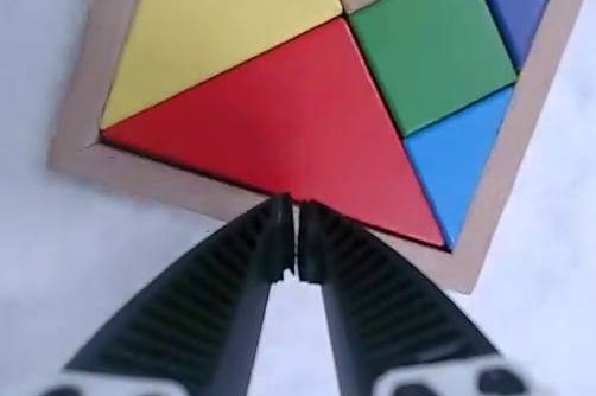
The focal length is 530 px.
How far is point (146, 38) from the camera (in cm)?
14.5
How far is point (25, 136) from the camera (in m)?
0.15
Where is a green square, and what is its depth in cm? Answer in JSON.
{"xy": [430, 44], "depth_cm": 15.0}
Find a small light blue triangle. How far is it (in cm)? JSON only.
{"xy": [460, 163], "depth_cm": 15.3}
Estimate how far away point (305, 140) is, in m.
0.15
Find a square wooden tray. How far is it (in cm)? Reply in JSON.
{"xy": [109, 14], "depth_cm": 14.4}
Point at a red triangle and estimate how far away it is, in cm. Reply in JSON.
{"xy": [286, 127], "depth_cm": 15.0}
